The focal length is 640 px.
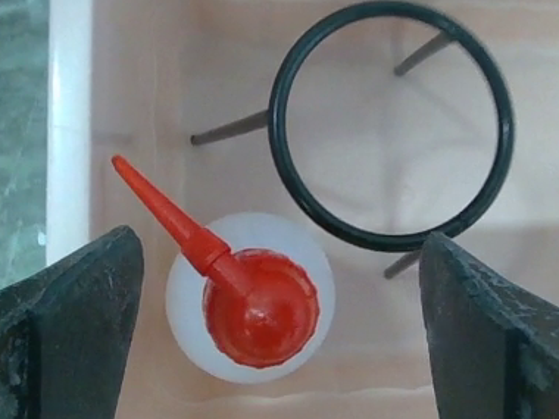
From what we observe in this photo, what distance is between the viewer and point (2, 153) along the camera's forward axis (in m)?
0.310

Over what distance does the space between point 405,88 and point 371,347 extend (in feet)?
0.442

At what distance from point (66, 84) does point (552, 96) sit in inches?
10.49

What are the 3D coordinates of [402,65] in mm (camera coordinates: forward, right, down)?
(328, 65, -76)

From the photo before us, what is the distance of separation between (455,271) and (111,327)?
0.067 meters

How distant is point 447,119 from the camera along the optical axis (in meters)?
0.332

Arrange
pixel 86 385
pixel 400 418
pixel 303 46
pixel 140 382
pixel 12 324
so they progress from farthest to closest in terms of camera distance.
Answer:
pixel 400 418 > pixel 140 382 > pixel 303 46 > pixel 86 385 > pixel 12 324

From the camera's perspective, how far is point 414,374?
0.326m

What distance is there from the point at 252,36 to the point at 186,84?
42 mm

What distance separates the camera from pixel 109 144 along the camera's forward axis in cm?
18.5

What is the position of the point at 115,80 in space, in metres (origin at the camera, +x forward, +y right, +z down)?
(0.193, -0.050, -0.039)

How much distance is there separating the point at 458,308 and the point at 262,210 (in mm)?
213

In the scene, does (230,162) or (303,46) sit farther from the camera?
(230,162)

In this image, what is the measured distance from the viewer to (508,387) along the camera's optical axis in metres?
0.085

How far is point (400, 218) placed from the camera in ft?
1.076

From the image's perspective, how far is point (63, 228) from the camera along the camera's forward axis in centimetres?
17.1

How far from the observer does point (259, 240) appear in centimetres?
21.4

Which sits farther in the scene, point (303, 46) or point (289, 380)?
point (289, 380)

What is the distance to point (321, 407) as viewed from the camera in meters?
0.294

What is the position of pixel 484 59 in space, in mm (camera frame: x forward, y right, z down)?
(205, 68, -50)

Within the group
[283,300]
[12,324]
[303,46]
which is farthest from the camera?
[303,46]

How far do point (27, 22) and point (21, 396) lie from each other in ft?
0.880

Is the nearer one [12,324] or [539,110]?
[12,324]
